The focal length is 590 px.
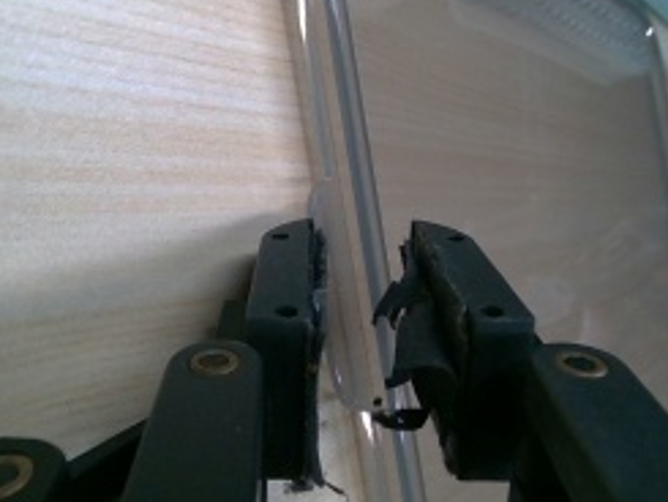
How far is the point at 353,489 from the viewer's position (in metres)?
0.101

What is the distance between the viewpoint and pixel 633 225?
0.924ft

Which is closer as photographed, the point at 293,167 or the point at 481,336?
the point at 481,336

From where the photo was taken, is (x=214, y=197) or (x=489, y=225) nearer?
(x=214, y=197)

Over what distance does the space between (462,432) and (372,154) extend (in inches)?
2.55

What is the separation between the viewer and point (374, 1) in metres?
0.142

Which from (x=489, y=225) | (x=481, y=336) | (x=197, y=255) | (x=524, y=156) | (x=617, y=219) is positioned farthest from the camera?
(x=617, y=219)

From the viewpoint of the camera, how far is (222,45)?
10.7 cm

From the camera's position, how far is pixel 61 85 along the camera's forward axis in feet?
0.275

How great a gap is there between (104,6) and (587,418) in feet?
0.288

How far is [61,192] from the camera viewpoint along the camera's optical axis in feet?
0.269

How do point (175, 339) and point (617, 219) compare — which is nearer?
point (175, 339)

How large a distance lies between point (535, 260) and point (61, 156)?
0.157 metres

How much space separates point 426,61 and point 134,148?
0.098 meters

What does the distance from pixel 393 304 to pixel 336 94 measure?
1.72 inches

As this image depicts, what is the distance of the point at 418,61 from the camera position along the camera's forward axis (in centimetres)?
15.9

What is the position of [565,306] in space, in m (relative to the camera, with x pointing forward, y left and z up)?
(0.213, -0.082, -0.020)

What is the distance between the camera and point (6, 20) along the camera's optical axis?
79 mm

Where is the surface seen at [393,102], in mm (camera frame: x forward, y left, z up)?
(142, -14, 36)

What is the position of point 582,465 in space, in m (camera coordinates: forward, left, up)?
(0.058, -0.024, -0.021)

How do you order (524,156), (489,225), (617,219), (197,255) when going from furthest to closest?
1. (617,219)
2. (524,156)
3. (489,225)
4. (197,255)

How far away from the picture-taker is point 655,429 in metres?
0.061

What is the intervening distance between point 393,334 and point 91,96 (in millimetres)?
60
